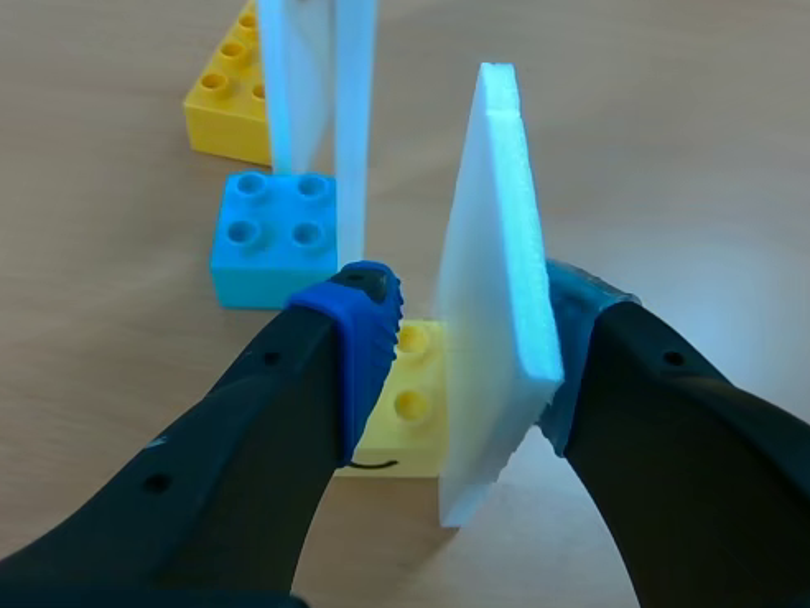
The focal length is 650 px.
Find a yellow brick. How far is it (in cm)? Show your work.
Position in the image: (405, 435)
Edges: (387, 477), (444, 345)
Span in the image = √((444 - 387)² + (477 - 345)²) = 144 px
True span ≈ 3.2 cm
Distance from the camera = focal length × true span / span in the image = 650 × 3.2 / 144 = 14.4 cm
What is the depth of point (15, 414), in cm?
14.7
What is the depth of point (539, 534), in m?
0.143
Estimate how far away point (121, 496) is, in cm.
7.7
